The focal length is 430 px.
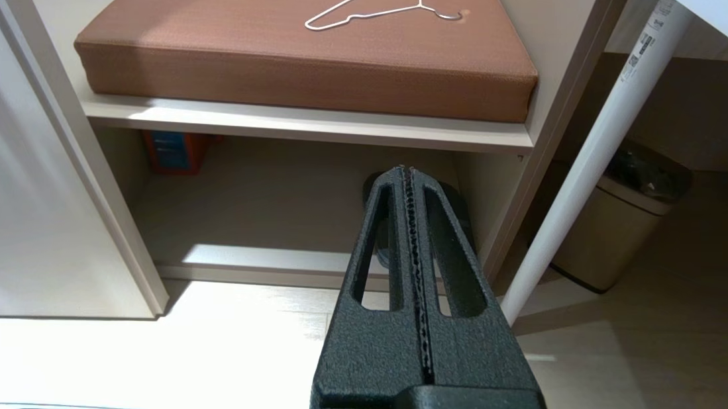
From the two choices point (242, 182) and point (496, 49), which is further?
point (242, 182)

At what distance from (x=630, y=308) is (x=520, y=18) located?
2.238 feet

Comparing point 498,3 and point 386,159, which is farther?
point 386,159

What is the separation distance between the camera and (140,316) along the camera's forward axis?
853 mm

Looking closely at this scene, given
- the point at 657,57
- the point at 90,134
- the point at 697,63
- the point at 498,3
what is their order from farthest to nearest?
the point at 697,63 → the point at 498,3 → the point at 90,134 → the point at 657,57

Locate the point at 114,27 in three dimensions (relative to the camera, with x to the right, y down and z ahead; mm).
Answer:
(-372, -265, 632)

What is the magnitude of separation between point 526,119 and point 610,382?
1.832 ft

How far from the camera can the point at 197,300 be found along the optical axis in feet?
2.974

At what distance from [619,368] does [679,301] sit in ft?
0.867

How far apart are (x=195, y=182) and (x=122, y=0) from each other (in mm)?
466

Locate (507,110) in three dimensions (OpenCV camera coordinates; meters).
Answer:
(0.224, -0.149, 0.671)

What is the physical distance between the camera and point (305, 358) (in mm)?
840

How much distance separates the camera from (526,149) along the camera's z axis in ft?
2.136

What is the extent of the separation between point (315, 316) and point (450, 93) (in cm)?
53.4

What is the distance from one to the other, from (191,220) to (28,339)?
37.5 centimetres

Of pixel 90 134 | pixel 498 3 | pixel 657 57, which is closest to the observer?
pixel 657 57

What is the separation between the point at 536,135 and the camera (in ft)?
2.099

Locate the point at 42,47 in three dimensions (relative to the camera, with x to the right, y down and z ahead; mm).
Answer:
(-382, -186, 502)

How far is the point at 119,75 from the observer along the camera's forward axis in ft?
2.118

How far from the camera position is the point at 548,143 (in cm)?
64.2

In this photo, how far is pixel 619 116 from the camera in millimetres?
499

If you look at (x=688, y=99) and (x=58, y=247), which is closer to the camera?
(x=58, y=247)

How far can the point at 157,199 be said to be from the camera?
101.5cm
